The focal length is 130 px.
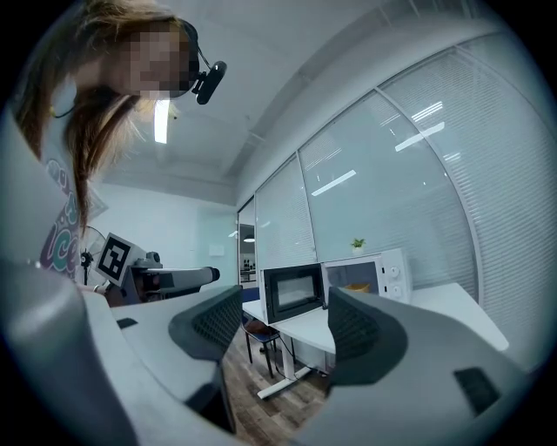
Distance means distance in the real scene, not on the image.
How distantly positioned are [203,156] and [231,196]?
1143mm

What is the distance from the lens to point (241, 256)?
2.604 meters

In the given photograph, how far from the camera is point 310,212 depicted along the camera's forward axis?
121.9 centimetres

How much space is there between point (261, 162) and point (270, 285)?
2176mm

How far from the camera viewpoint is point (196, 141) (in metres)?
2.127

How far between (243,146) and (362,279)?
9.714 feet

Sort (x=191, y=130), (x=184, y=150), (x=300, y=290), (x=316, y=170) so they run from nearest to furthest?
(x=300, y=290) → (x=316, y=170) → (x=191, y=130) → (x=184, y=150)

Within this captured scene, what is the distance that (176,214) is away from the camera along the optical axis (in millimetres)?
2173

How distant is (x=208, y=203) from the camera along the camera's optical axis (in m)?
2.616

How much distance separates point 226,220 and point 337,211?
2.371 metres

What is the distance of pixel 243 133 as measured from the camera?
82.79 inches

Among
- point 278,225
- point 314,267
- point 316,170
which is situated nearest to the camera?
point 314,267

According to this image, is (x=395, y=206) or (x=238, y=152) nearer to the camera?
(x=395, y=206)

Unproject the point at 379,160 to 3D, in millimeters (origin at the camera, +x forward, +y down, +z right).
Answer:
(741, -435, 693)

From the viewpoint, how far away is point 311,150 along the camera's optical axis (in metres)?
1.309

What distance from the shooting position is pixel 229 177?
3118mm

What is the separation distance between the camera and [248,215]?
102.33 inches

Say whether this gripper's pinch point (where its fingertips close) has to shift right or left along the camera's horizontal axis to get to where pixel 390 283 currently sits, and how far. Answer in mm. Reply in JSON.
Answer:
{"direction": "right", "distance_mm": 424}

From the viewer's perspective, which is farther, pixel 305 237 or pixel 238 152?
pixel 238 152

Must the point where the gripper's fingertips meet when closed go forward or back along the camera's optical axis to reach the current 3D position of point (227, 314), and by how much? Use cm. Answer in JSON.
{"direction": "back", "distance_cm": 3.3}

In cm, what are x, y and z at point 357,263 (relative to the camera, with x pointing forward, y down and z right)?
(54.3, 18.7, 35.3)

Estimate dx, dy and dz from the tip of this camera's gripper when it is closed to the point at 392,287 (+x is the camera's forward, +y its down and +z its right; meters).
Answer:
(0.271, 0.189, 0.430)

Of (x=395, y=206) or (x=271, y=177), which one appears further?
(x=271, y=177)

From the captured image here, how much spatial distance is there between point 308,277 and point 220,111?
102.37 inches

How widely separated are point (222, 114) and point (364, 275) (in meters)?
2.802

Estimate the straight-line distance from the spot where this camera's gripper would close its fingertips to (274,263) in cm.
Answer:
151.6

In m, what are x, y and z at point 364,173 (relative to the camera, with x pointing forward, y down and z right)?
(0.836, -0.360, 0.611)
